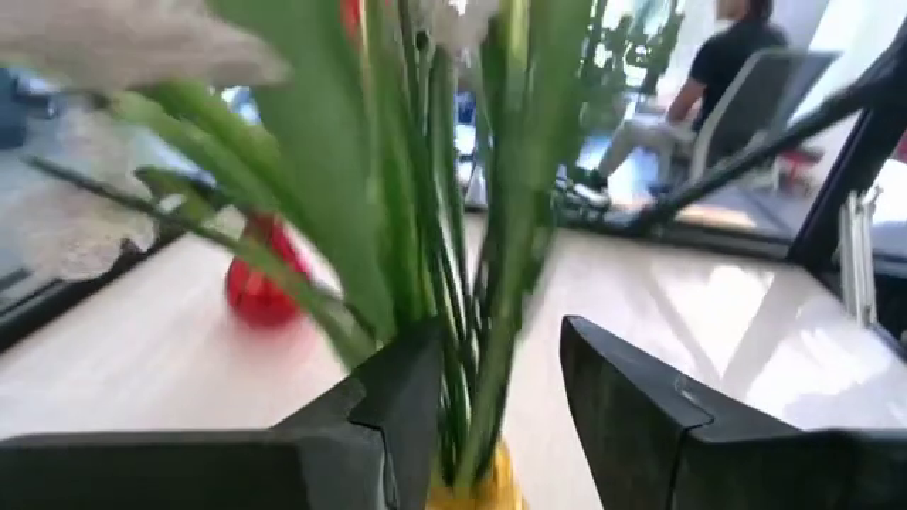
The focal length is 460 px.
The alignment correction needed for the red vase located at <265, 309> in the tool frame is 161 millimeters to the left and 104 millimeters down.
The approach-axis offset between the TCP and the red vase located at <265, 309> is 226 millimeters.
